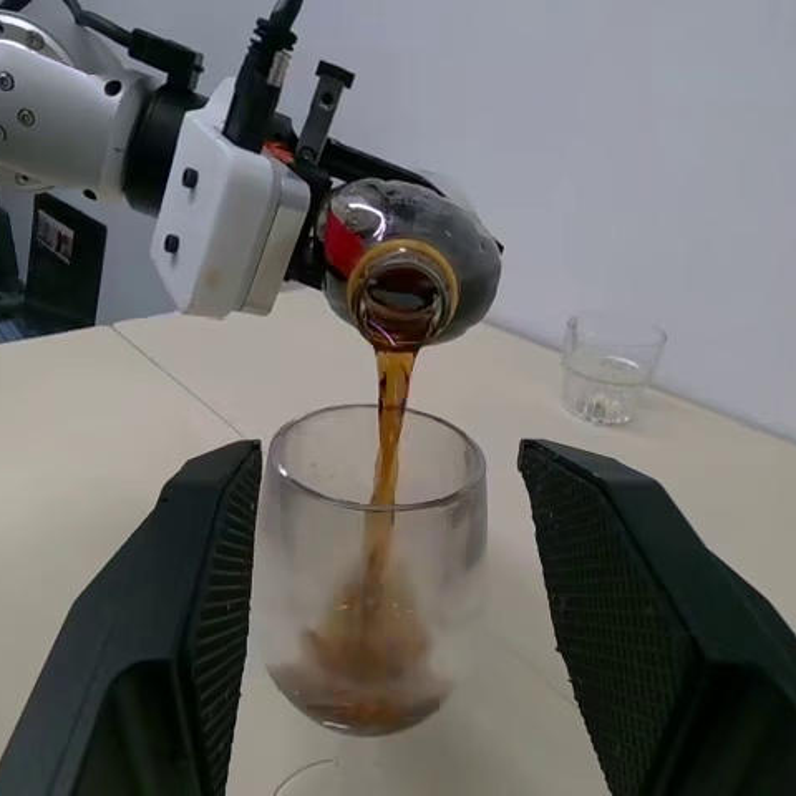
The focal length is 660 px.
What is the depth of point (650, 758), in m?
0.065
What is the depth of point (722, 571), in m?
0.066
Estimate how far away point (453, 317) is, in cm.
17.7
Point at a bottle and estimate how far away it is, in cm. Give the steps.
Pixel: (412, 261)
Edges: (327, 264), (499, 264)
Apparent span = 499 - 327 = 172 px
Real span ~ 4.9 cm
Distance from the camera = focal length * real span / apparent span = 660 * 4.9 / 172 = 18.8 cm
